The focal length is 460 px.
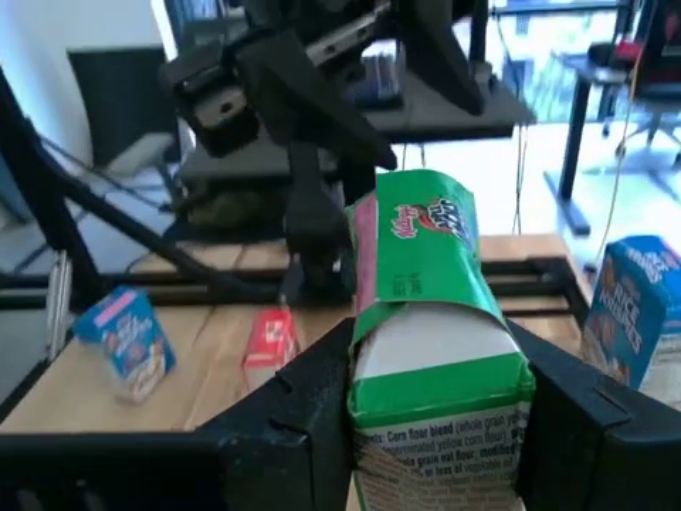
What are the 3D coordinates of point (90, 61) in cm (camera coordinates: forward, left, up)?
(356.5, 183.5, 142.9)

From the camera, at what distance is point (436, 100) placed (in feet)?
3.49

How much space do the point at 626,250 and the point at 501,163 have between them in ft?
9.91

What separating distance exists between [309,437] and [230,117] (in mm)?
203

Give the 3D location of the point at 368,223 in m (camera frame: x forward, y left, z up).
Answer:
(0.110, -0.007, 0.008)

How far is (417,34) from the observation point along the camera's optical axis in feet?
0.75

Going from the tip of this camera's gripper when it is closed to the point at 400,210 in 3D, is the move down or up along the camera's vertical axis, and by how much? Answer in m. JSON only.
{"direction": "up", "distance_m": 0.029}

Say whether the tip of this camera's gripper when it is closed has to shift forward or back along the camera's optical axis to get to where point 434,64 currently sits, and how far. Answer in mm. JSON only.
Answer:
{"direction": "forward", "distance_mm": 120}

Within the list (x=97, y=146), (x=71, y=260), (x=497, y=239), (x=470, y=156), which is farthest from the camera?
(x=97, y=146)

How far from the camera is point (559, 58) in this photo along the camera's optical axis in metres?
2.29

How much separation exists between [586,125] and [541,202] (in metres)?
1.25

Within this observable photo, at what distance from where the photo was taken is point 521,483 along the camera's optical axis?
8.1 cm

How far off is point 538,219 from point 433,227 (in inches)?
102.49

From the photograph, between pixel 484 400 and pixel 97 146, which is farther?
pixel 97 146

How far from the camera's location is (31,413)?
60.0cm

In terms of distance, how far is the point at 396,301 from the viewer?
8.5 cm

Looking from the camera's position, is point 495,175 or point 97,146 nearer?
point 495,175

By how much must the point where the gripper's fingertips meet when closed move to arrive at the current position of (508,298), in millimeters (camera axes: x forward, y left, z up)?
(555, -229, -45)

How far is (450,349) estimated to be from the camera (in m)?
0.08

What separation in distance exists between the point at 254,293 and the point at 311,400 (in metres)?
0.66

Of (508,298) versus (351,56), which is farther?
(508,298)

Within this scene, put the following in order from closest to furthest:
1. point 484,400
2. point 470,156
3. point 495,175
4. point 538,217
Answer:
point 484,400, point 538,217, point 495,175, point 470,156

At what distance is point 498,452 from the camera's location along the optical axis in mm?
78

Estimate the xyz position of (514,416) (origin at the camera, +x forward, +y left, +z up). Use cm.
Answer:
(7.4, -2.9, -2.7)

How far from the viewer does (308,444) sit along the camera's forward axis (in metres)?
0.06

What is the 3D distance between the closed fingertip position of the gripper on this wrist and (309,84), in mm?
144

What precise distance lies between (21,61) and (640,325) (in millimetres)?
4074
